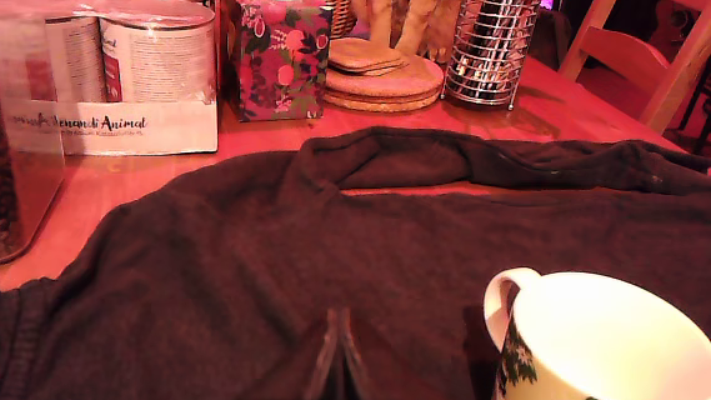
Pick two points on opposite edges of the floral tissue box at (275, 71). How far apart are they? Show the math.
True span ≈ 12.1 cm
Edges: (275, 0), (275, 118)
Apparent span = 118 - 0 = 118 px
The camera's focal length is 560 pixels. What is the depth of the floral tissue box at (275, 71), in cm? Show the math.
Depth = focal length × true span / apparent span = 560 × 12.1 / 118 = 57.4 cm
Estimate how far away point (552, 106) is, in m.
0.718
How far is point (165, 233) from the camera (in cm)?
37.7
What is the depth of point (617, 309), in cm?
27.1
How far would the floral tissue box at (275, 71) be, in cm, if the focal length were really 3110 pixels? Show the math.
Depth = focal length × true span / apparent span = 3110 × 12.1 / 118 = 318.9 cm
